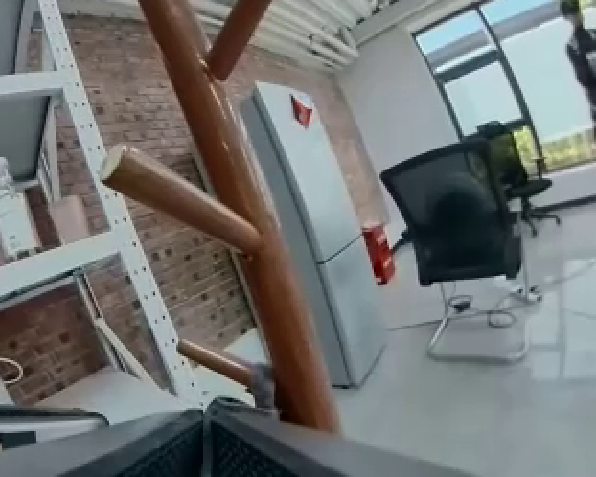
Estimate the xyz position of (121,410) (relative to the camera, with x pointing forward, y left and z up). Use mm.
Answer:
(544, 415, -432)

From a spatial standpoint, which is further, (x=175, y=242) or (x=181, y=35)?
(x=175, y=242)

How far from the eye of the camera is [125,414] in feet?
1.714

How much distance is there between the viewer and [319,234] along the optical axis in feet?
4.236

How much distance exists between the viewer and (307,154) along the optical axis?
138.5 cm

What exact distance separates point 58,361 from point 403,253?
3.492 m

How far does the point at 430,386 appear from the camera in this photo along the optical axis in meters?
1.230

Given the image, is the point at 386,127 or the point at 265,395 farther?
the point at 386,127

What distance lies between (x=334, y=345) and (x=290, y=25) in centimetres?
282.5

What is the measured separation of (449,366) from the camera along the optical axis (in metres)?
1.317

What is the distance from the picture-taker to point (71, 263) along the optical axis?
44.2cm

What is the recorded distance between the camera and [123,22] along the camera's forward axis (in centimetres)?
144.4

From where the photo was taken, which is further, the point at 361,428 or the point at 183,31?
the point at 361,428

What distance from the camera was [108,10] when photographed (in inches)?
51.60

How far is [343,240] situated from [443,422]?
90.3 cm

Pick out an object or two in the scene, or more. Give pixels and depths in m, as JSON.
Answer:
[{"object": "pole", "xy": [204, 152], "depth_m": 0.159}]

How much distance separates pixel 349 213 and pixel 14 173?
154.9 centimetres

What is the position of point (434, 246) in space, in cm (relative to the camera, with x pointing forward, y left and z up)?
(139.0, -64.2, -2.7)
